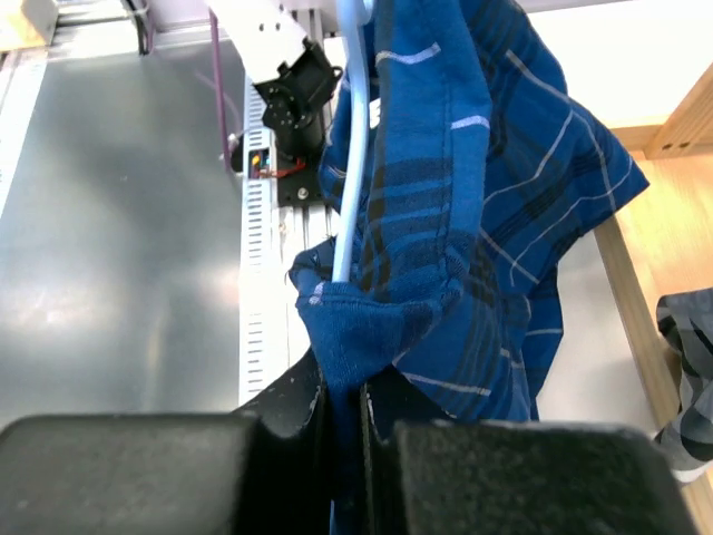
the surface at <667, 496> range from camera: 31 millimetres
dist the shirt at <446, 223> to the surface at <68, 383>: 522 millimetres
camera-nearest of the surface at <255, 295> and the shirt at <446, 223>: the shirt at <446, 223>
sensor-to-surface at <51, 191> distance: 607 millimetres
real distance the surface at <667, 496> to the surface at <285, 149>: 583 millimetres
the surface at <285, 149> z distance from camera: 574 millimetres
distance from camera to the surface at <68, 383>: 487 millimetres
